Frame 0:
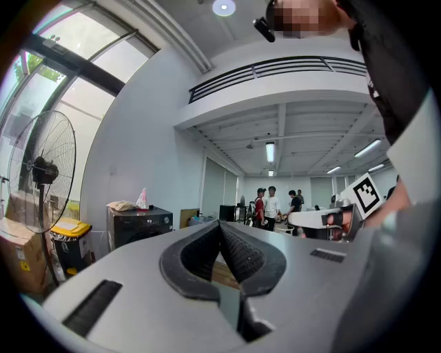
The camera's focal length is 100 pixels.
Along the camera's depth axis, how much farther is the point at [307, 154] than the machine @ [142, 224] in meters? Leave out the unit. 2.25
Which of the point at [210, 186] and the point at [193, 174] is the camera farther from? point at [210, 186]
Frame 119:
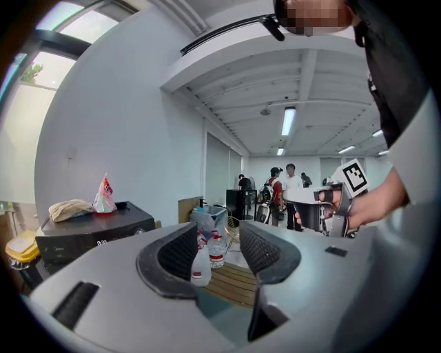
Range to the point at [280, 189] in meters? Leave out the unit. 1.94
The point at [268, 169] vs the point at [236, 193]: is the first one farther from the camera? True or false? True
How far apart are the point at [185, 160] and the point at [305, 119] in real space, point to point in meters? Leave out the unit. 3.04
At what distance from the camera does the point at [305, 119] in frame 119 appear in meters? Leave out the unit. 2.03
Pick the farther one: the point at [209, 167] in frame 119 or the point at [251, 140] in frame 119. point at [251, 140] in frame 119
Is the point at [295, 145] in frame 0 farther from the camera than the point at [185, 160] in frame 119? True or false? True
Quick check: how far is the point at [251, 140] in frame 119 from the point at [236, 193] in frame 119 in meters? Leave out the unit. 2.30
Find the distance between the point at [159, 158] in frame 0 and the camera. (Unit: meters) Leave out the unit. 1.66
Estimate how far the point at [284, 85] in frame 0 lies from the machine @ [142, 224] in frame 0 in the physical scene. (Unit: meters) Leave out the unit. 2.22
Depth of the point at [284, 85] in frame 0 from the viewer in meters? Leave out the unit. 0.98
